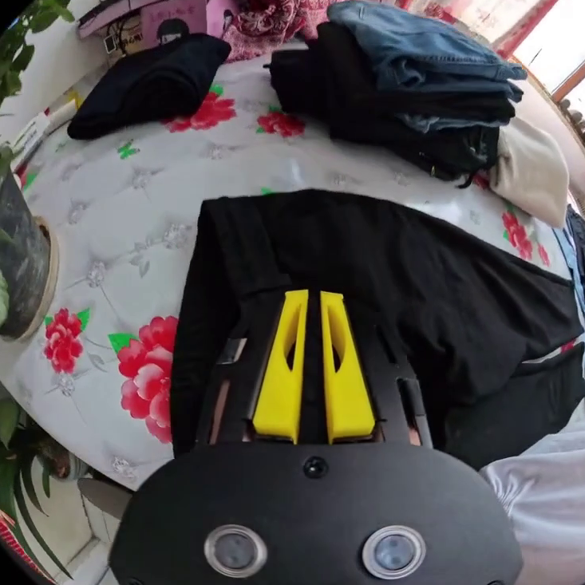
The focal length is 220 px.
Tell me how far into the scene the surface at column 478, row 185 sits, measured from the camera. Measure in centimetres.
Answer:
36.3 centimetres
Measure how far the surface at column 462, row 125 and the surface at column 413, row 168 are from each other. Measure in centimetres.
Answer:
12.0 centimetres
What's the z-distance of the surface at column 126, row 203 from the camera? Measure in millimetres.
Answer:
241 millimetres
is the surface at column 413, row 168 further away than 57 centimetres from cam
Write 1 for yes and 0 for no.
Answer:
0
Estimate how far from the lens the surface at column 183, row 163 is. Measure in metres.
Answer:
0.265 metres
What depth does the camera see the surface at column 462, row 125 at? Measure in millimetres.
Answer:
232 millimetres
